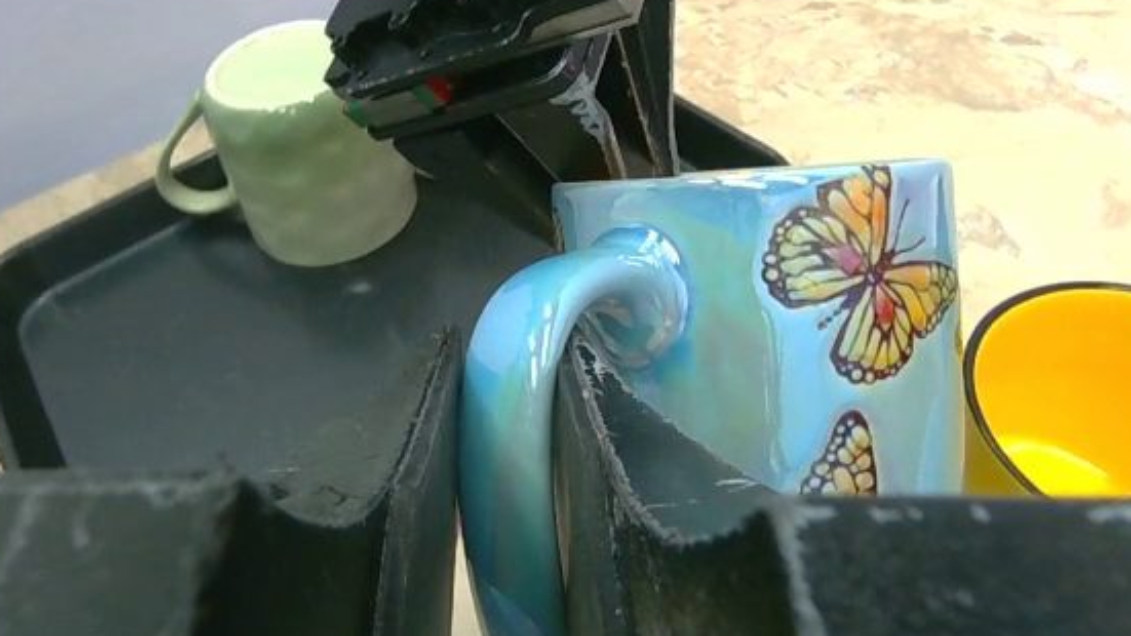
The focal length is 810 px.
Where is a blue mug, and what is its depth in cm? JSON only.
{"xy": [826, 325], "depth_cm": 14.2}
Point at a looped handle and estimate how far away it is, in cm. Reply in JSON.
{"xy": [540, 335], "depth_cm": 11.9}
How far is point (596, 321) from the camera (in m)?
0.141
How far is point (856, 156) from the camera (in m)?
0.407
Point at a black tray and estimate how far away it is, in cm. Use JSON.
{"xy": [152, 335], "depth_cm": 37.2}
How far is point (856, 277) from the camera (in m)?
0.144
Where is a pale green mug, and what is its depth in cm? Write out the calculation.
Position in the image: (304, 150)
Opposite edges: (213, 63), (339, 263)
Size in pixels = sqrt((339 - 213)^2 + (263 - 63)^2) = 236 px
True size: about 10.7 cm
Depth = focal length * true size / size in pixels = 810 * 10.7 / 236 = 36.7 cm
